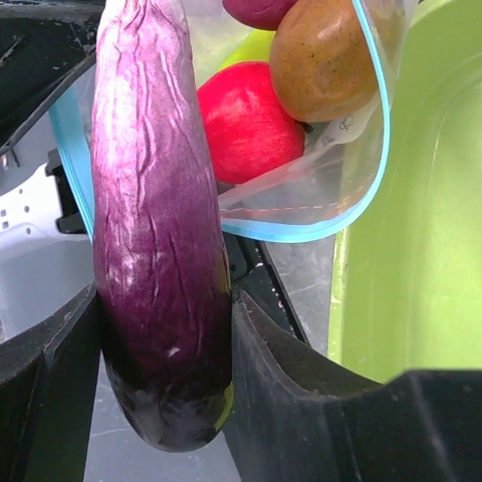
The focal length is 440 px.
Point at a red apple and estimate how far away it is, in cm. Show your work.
Pixel: (255, 136)
Endpoints: (222, 71), (267, 170)
Apparent size = √((267 - 222)² + (170 - 71)²) = 109 px
True size ≈ 6.5 cm
Distance = focal length · true size / apparent size = 440 · 6.5 / 109 = 26.2 cm
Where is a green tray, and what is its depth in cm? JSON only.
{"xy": [468, 270], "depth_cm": 28.6}
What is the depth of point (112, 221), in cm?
12.3
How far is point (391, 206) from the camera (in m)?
0.28
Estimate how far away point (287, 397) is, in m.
0.06
